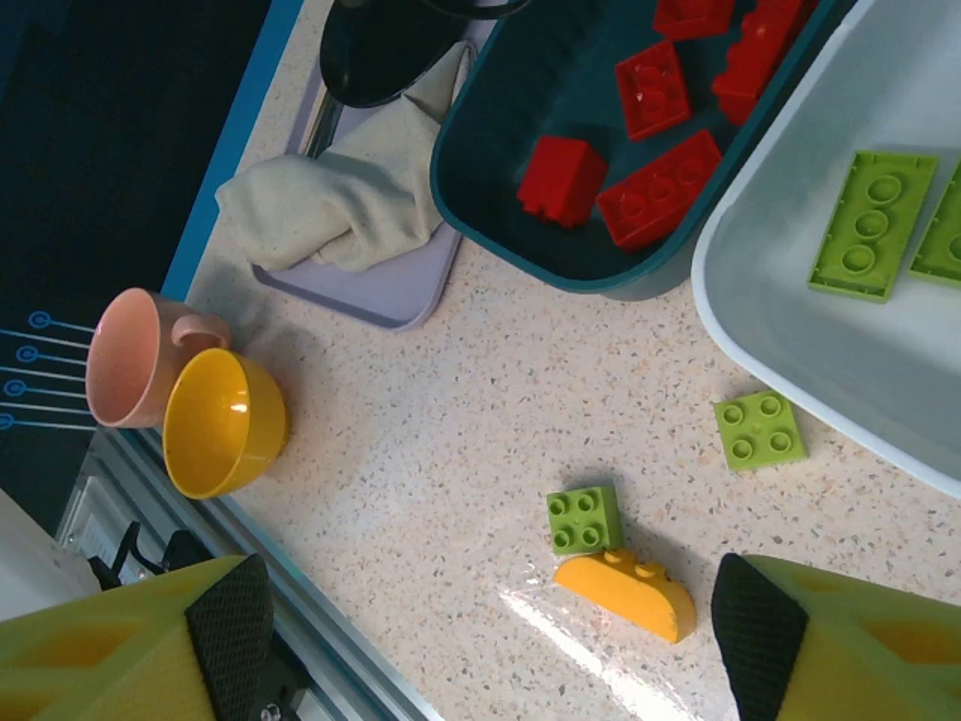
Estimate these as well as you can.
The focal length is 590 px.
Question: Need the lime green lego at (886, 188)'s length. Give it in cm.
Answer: 6.3 centimeters

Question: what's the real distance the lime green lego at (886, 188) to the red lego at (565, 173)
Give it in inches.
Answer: 5.9 inches

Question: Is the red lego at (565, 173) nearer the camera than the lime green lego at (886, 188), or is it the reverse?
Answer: the lime green lego

